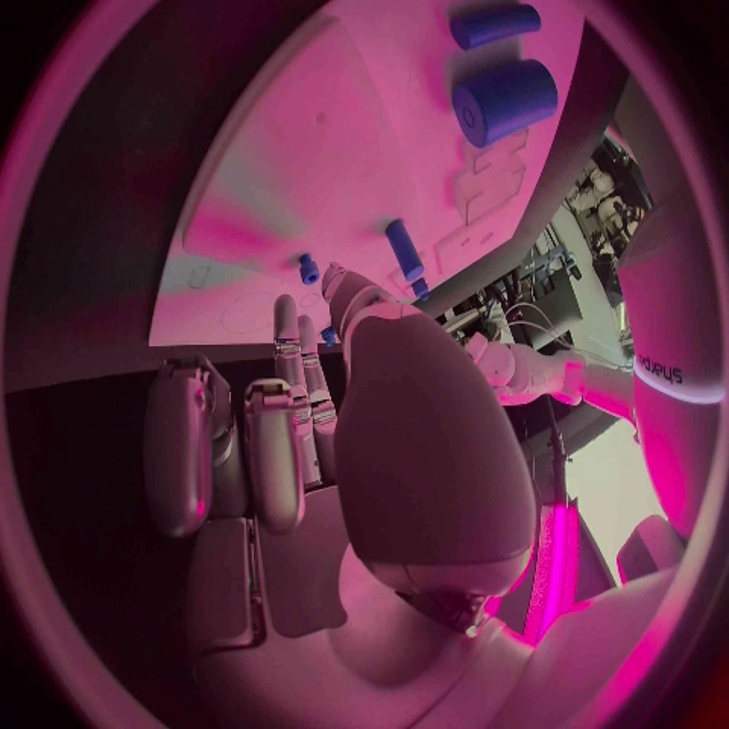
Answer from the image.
Of the blue peg near column 401, row 245 and the surface at column 319, row 306, which sits deeper in the scene? Answer: The surface at column 319, row 306.
Report the point-to-point distance between the blue peg near column 401, row 245 and the surface at column 249, row 249. Answer: 4.3 inches.
Report the depth value at the surface at column 249, row 249. Answer: 4.6 inches.
What's the z-distance of the surface at column 445, row 227 from the camera? Answer: 7.6 inches.
Quick one: depth of the surface at column 283, row 183? Answer: 3.5 inches.
